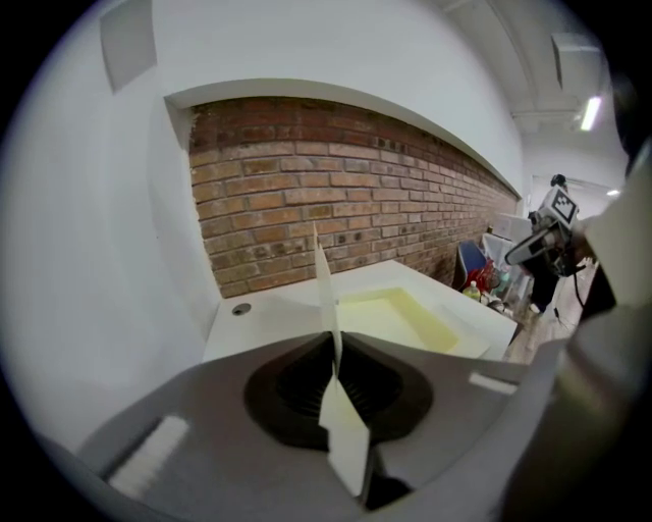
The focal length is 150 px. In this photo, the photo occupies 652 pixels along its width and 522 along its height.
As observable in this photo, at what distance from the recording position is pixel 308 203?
53.4cm

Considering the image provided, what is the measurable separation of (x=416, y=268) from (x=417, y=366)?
3.262ft

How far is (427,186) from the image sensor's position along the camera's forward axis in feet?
2.380

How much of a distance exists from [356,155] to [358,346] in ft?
2.161

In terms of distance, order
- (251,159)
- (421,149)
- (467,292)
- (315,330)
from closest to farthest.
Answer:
(315,330) → (251,159) → (421,149) → (467,292)

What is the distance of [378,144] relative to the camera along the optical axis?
1.811 feet

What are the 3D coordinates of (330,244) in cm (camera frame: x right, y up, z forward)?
(1.4, 6.0, 61.7)

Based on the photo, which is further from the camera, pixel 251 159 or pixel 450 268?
pixel 450 268

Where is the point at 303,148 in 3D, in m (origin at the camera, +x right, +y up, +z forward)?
(-0.084, 0.389, 0.464)

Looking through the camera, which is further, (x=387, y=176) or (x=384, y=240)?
(x=384, y=240)

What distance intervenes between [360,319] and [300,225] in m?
0.378

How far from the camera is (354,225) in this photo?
63.2 centimetres

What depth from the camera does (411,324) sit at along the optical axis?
369 mm

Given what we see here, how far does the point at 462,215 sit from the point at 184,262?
1.638 meters

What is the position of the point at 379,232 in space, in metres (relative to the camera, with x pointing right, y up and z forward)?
(0.247, 0.123, 0.693)

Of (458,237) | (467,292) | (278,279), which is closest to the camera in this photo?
(278,279)

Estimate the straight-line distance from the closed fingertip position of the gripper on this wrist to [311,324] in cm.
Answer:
32.0

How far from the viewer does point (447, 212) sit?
86.8cm

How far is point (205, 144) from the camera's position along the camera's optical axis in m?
0.342

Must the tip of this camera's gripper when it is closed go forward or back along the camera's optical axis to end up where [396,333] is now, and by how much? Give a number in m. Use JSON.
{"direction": "forward", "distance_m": 0.235}

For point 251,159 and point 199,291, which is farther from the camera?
point 251,159

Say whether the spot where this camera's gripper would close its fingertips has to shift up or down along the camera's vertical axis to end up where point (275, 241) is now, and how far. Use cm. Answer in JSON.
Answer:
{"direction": "up", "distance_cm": 11.8}

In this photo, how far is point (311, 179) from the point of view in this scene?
511 millimetres

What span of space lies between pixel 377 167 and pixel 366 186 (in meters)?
0.105

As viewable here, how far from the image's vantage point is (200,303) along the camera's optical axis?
0.372 metres

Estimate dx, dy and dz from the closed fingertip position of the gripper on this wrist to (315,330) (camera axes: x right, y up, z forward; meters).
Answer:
(-0.039, -0.135, 0.268)

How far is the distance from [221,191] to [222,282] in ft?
1.066
